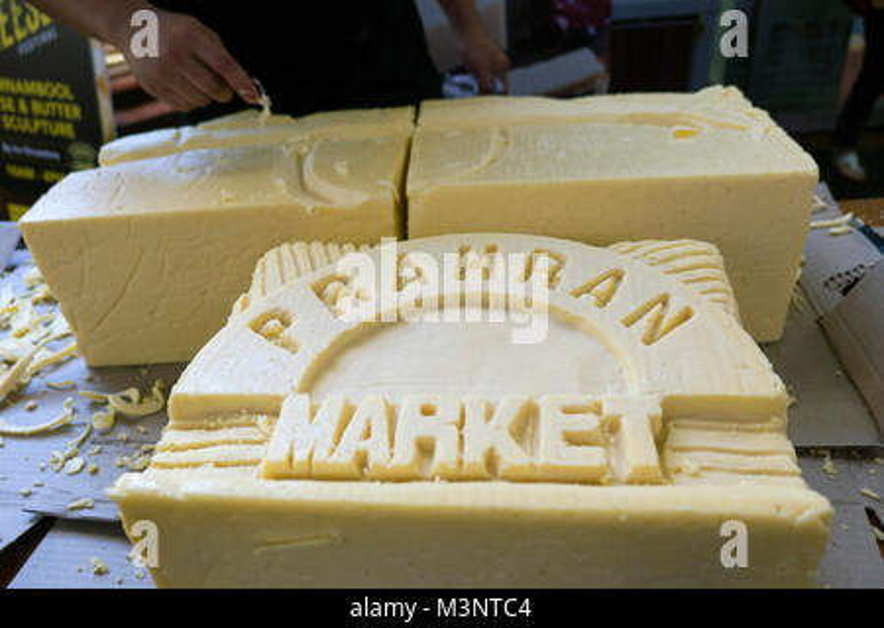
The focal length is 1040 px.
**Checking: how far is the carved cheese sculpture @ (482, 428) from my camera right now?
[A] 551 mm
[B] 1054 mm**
A

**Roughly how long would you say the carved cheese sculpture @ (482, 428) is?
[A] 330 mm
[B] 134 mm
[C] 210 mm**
A

